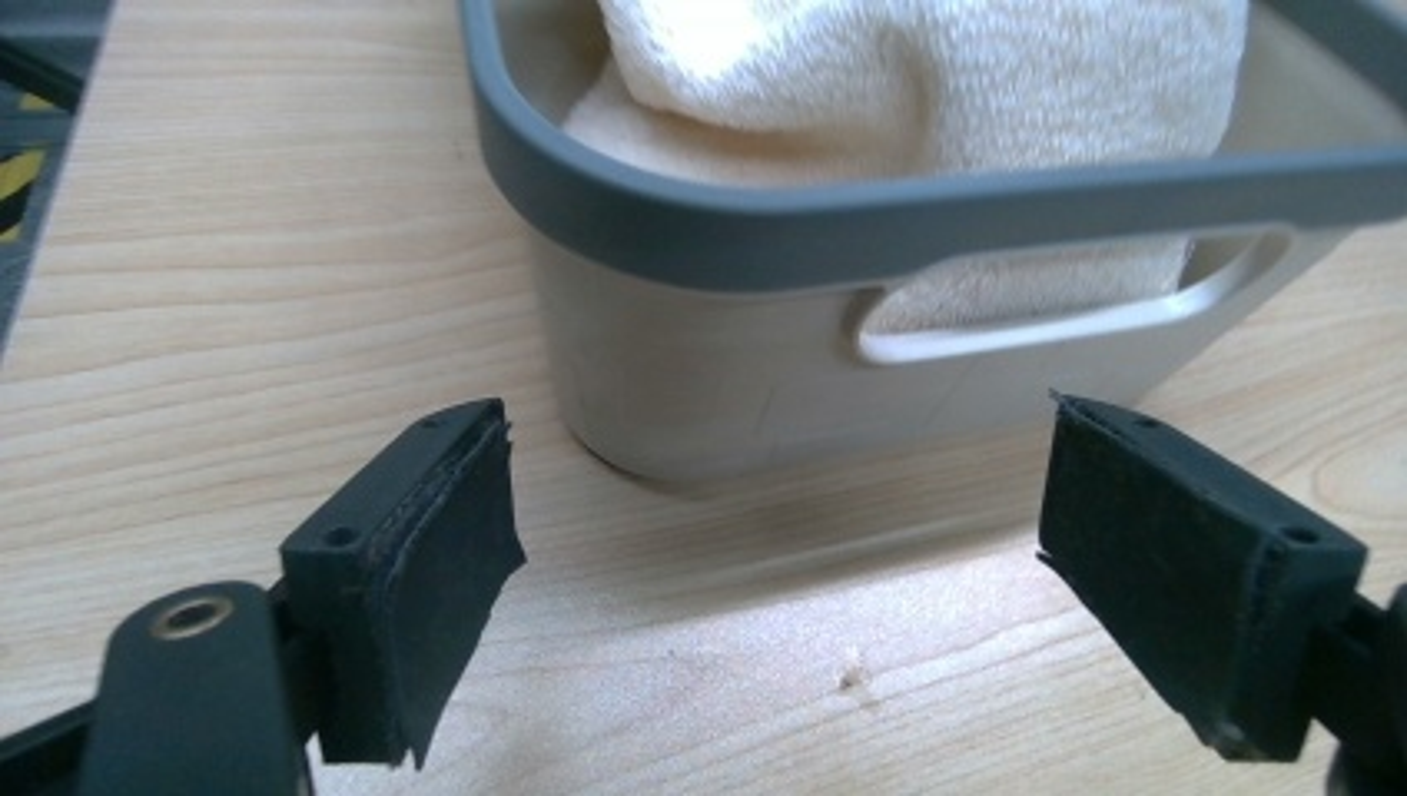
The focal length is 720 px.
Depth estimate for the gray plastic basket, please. I'd estimate 114 millimetres.
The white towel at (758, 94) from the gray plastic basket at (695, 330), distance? 57 millimetres or so.
